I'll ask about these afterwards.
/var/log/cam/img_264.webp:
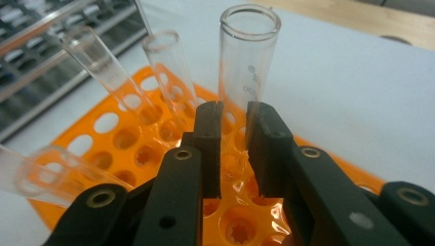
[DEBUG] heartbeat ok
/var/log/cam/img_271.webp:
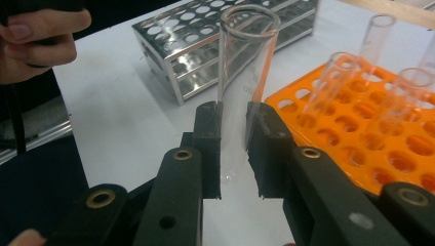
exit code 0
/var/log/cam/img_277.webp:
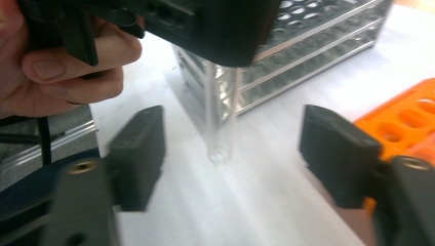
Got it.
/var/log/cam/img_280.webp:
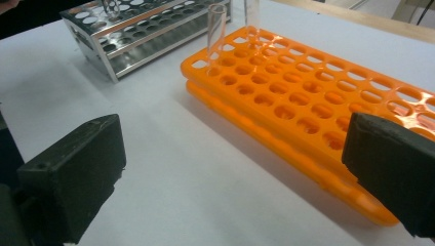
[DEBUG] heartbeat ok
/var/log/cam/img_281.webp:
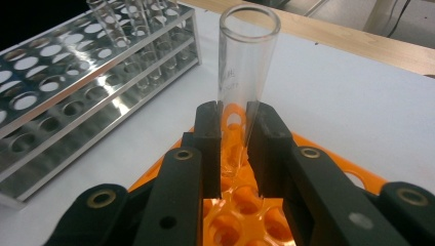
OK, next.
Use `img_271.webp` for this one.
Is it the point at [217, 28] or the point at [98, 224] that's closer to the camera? the point at [98, 224]
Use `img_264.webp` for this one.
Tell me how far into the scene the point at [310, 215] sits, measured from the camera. roughly 0.067 metres
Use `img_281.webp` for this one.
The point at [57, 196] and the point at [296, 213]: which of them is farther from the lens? the point at [57, 196]
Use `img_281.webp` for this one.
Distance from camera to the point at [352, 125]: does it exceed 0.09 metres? yep
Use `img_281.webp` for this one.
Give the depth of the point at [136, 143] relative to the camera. roughly 0.228 metres
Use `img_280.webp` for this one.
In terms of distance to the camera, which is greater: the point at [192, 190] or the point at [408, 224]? the point at [192, 190]
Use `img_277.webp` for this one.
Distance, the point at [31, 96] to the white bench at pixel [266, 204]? roughly 0.193 metres
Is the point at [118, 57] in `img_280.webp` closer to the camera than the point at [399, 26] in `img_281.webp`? yep
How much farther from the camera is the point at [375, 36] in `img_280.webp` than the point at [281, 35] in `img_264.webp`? 0.085 metres
